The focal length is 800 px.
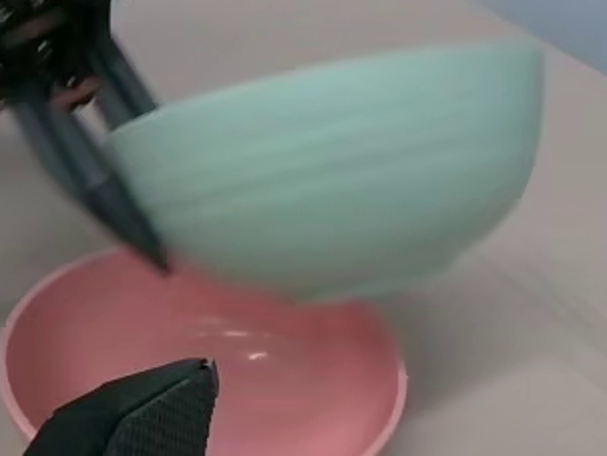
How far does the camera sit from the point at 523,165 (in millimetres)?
243

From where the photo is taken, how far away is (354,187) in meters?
0.214

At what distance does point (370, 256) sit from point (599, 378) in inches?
7.87

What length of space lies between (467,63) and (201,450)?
5.91 inches

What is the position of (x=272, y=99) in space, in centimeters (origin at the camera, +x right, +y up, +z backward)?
(-0.7, 3.2, -20.7)

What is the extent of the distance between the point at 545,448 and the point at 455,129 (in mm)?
171

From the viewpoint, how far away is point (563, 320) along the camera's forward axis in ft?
1.336

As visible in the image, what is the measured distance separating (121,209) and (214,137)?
0.045 meters

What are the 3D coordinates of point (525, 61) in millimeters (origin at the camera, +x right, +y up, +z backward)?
(66, 49, -231)

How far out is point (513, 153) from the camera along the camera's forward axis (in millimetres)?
234

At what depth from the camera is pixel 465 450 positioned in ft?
1.029

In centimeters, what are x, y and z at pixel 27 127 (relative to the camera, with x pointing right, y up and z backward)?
(-8.0, 2.9, -25.0)

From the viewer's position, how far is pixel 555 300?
42.1cm

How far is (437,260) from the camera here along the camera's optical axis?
244 mm

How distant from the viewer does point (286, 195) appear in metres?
0.215

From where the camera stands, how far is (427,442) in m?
0.315
